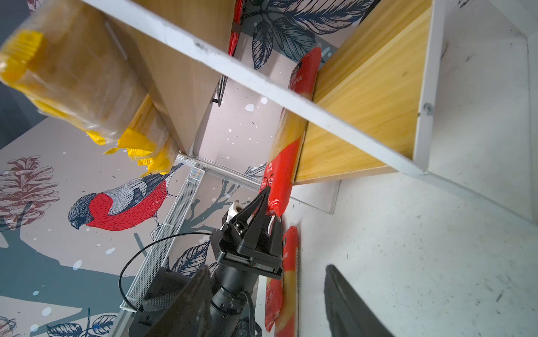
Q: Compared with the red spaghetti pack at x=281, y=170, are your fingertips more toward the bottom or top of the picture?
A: Bottom.
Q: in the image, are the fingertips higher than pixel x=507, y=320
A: Yes.
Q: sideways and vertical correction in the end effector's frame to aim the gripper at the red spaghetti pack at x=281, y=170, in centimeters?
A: 2.2 centimeters to the right, 4.1 centimeters down.
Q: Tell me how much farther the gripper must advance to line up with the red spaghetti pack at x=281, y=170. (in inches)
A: 7.0 inches.
